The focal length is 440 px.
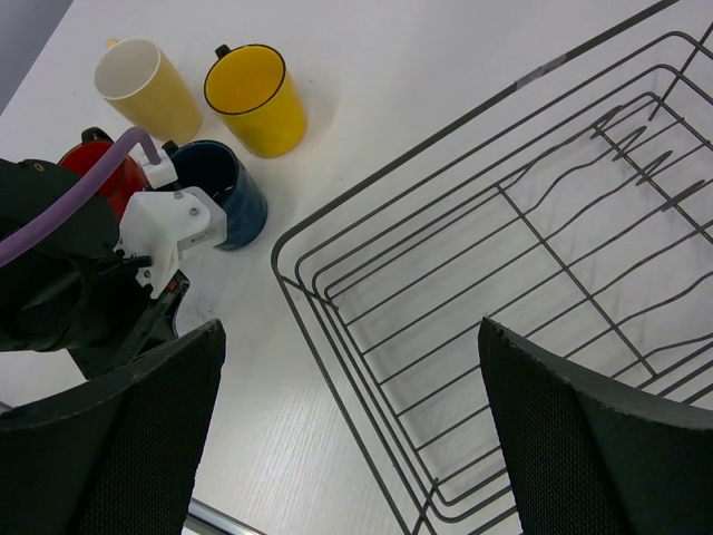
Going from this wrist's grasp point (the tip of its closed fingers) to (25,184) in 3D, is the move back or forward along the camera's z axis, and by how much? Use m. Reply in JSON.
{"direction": "forward", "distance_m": 0.045}

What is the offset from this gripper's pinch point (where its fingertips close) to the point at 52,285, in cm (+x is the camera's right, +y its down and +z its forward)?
(-14.7, -1.2, 6.4)

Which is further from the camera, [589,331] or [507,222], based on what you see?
[507,222]

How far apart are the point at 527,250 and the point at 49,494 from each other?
1.282ft

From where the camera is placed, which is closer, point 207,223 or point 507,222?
point 207,223

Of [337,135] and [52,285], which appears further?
[337,135]

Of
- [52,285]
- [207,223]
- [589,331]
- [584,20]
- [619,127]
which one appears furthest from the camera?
[584,20]

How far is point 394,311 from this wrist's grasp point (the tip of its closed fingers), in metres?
0.260

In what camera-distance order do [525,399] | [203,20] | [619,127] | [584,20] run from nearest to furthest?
[525,399]
[619,127]
[584,20]
[203,20]

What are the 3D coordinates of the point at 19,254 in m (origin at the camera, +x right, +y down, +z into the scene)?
(-0.137, -0.006, 0.176)

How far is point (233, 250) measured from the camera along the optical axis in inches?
18.49

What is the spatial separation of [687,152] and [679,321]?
0.165 metres

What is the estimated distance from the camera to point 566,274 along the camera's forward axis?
38.2 centimetres

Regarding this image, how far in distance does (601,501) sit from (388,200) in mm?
393

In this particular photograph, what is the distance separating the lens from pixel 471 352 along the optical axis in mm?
376

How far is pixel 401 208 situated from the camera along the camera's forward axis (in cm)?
44.3

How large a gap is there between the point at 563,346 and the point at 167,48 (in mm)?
615

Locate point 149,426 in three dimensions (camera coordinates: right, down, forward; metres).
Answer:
(-0.045, 0.035, 0.095)

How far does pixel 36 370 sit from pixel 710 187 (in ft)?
2.282

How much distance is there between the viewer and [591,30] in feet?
1.525

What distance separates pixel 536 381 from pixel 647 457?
38mm

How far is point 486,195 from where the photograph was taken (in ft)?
1.397

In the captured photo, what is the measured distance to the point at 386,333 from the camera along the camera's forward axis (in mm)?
401

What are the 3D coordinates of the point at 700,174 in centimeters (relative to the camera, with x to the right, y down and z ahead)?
(31.2, -8.5, 38.8)

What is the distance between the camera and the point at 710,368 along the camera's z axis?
34.0 cm

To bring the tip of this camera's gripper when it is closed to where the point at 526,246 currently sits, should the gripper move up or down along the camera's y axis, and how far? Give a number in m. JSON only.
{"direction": "up", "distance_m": 0.041}

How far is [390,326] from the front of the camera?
40.2 cm
